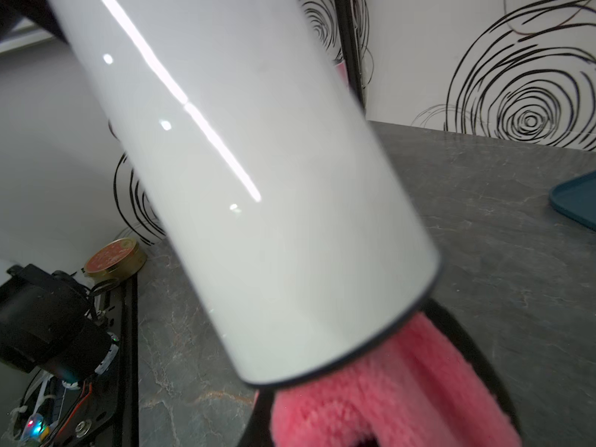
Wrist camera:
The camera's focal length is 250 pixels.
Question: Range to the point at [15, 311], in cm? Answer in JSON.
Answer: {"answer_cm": 26.1}

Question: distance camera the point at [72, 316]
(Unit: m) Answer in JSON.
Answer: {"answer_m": 0.298}

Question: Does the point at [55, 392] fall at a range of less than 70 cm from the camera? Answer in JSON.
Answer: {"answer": true}

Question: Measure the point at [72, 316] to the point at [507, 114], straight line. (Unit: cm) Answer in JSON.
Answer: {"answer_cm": 77.2}

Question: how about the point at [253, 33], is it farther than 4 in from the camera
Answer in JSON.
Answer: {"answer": false}

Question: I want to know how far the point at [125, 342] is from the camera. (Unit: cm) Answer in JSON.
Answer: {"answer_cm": 37.0}

